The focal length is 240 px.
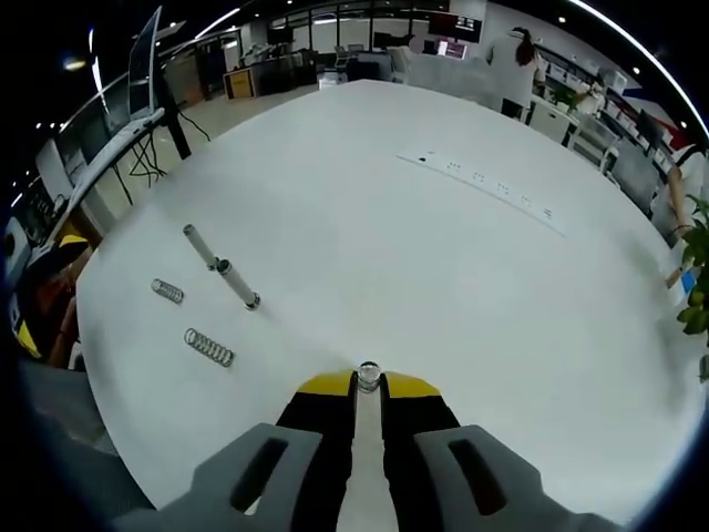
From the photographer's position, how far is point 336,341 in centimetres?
17.7

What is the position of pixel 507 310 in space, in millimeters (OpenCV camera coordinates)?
(137, 38, 191)

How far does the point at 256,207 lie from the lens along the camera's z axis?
10.46 inches

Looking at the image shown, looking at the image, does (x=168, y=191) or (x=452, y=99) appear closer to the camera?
(x=168, y=191)

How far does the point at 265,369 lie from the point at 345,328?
0.073m

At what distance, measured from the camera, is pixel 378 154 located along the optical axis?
336 mm

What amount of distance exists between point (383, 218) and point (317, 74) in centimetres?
594.7

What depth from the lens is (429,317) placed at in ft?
0.619

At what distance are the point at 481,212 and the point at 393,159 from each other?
0.510ft

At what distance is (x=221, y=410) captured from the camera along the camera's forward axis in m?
0.138

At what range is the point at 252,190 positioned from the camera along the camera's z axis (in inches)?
11.33

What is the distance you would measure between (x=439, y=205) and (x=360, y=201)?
96mm

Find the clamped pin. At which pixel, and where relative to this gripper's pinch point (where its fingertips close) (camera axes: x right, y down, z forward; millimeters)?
[367,375], offset (-2, -5, -6)

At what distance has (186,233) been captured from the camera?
166 millimetres

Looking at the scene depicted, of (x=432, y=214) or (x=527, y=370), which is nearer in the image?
(x=527, y=370)

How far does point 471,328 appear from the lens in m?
0.182

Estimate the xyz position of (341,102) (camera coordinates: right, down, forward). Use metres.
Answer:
(-0.059, -0.457, 0.516)

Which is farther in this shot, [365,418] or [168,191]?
[168,191]
